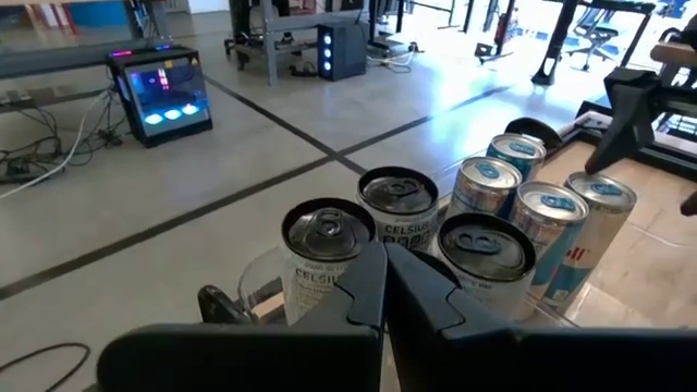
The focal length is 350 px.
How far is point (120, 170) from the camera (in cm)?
201.4
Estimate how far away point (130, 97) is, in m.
2.038
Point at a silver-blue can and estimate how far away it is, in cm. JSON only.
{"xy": [550, 210], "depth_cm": 26.8}
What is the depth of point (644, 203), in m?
0.523
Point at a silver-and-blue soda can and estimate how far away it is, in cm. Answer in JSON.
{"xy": [514, 147], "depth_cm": 35.0}
